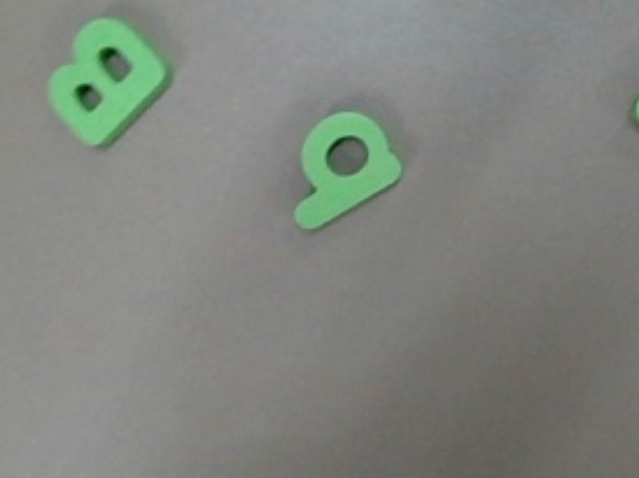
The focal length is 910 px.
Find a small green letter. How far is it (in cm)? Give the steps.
Location: (336, 190)
Endpoints: (313, 132), (356, 204)
Apparent size = sqrt((356 - 313)**2 + (204 - 132)**2) = 84 px
Real size ~ 2.2 cm
Distance from the camera = focal length * real size / apparent size = 910 * 2.2 / 84 = 23.8 cm
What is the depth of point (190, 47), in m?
0.245
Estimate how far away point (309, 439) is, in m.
0.272
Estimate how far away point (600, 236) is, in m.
0.250
